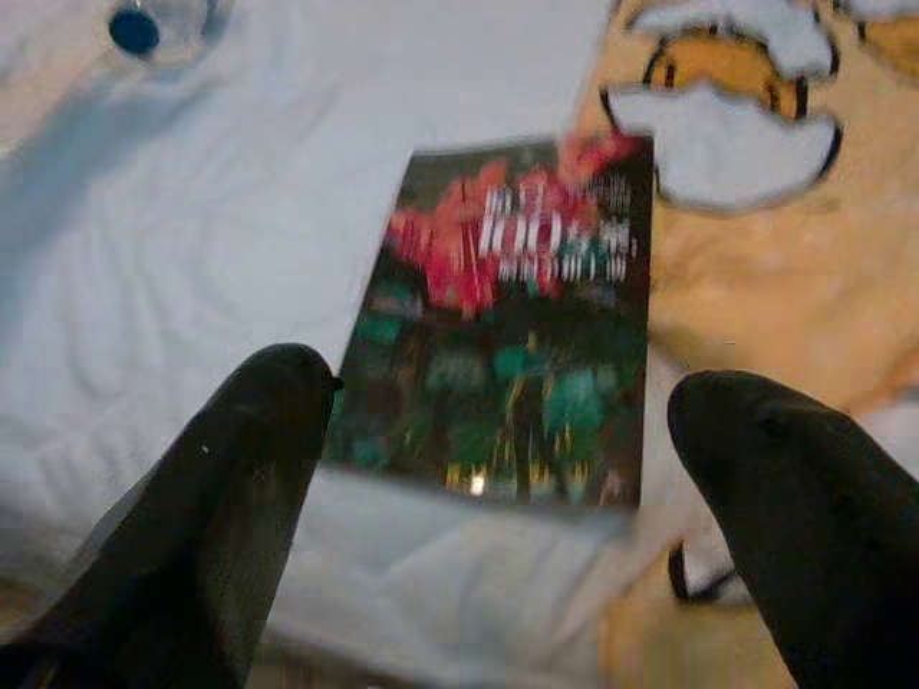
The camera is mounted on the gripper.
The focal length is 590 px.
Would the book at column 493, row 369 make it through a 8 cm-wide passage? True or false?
False
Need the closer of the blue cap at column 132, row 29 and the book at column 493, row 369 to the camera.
The book is closer to the camera.
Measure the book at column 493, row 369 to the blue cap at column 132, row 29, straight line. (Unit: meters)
My estimate is 0.347 m.
